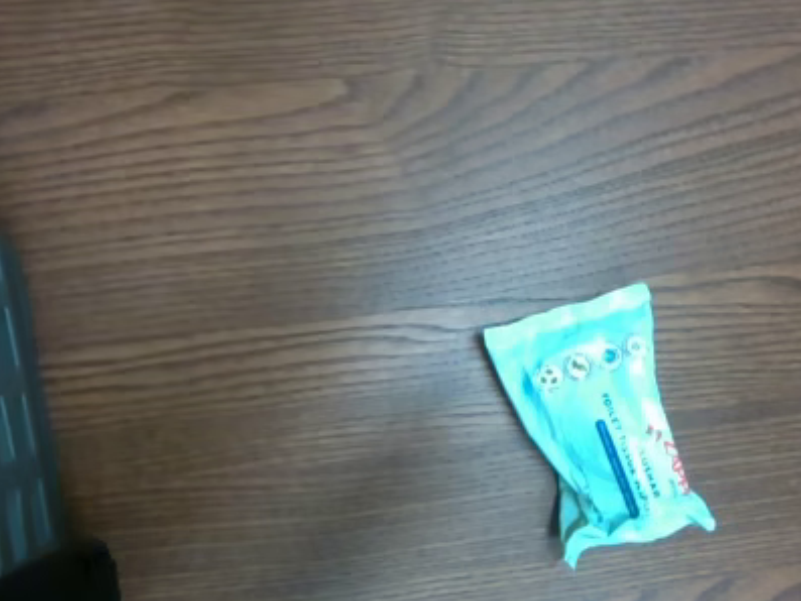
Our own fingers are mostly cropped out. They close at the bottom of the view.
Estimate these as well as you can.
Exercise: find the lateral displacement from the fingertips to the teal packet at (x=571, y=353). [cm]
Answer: Right: 6.0 cm.
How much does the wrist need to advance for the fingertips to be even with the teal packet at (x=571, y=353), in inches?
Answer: Roughly 8.7 in.
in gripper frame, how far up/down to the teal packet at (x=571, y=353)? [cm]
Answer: Down: 7.6 cm.
